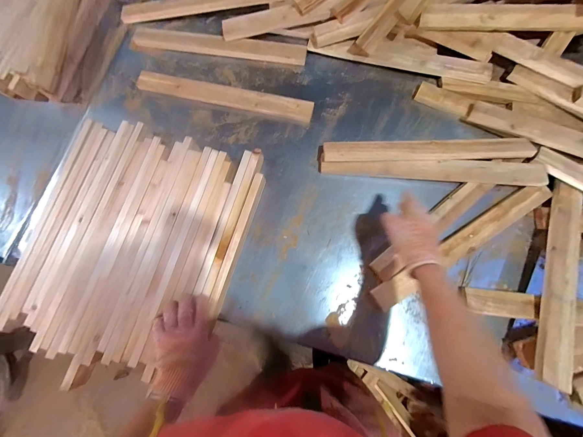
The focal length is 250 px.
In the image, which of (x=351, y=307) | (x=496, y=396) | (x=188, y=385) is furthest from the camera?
(x=351, y=307)

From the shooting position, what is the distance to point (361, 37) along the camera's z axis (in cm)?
65.1

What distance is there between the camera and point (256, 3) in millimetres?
745

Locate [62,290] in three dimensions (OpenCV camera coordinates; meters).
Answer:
(-0.495, 0.155, 0.543)

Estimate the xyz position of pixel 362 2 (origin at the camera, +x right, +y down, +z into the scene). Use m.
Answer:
(0.189, -0.576, 0.668)

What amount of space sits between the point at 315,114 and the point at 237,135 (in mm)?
219

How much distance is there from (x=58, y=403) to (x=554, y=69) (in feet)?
8.612

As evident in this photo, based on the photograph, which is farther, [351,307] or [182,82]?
[182,82]

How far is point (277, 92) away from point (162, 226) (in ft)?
1.538

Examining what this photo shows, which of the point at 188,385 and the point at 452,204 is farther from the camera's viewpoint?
the point at 452,204

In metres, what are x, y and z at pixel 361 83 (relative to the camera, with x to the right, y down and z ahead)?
(0.198, -0.382, 0.705)

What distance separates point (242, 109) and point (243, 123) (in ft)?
0.123

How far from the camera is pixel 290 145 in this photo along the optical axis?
26.01 inches

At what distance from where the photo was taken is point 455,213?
0.594 m

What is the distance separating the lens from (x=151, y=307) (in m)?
0.521

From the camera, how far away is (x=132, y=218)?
0.571 metres

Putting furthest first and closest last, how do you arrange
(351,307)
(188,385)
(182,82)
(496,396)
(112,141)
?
(182,82)
(112,141)
(351,307)
(188,385)
(496,396)

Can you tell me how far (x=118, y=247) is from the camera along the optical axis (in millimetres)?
560

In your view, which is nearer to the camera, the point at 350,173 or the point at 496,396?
the point at 496,396

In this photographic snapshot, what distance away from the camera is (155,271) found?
543 millimetres

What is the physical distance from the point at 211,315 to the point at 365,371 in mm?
977

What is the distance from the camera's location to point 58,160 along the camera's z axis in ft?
2.177

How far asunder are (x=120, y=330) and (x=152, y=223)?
227 millimetres
